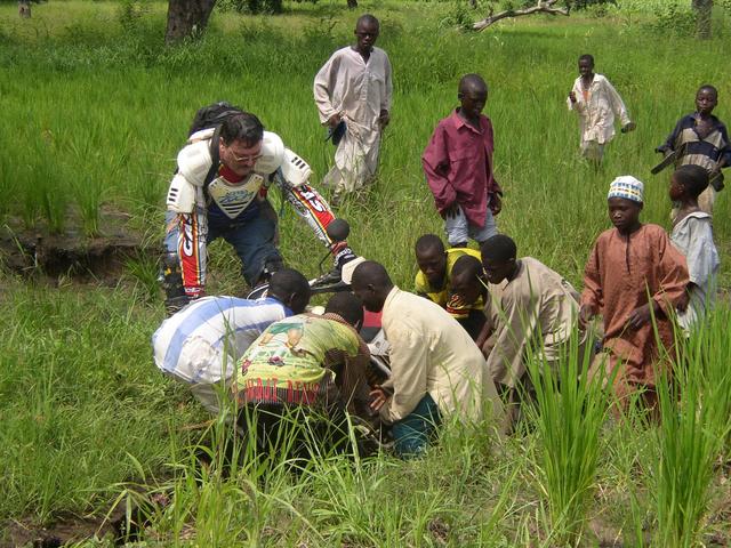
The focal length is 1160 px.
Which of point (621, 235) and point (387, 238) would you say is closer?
point (621, 235)

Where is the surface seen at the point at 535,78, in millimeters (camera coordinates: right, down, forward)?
(2093, -2417, 14258)

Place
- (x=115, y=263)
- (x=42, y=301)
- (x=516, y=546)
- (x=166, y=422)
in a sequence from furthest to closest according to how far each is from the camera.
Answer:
(x=115, y=263) → (x=42, y=301) → (x=166, y=422) → (x=516, y=546)

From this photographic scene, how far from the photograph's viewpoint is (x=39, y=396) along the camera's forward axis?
4770mm

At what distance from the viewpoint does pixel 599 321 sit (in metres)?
5.37

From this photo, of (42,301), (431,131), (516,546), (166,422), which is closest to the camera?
(516,546)

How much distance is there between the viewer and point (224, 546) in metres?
3.42

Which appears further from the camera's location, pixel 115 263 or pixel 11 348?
pixel 115 263

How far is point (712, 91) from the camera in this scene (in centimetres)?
777

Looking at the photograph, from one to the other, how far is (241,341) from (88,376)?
0.93m

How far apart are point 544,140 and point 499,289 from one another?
4.92m

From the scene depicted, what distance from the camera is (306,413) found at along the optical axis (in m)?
4.51

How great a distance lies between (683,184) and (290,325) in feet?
6.97

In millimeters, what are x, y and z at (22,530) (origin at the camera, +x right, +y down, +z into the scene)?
(-1234, 922, 4156)

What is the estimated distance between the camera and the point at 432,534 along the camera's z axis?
3.68m

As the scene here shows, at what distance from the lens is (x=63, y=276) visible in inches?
294

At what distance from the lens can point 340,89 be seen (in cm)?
835

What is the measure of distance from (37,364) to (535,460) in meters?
2.46

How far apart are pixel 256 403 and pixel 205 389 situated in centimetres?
48

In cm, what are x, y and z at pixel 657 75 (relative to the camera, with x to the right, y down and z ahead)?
(383, -260, 1516)

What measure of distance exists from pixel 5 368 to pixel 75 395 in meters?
0.33

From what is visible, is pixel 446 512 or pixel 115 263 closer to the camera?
pixel 446 512

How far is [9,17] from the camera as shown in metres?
23.4
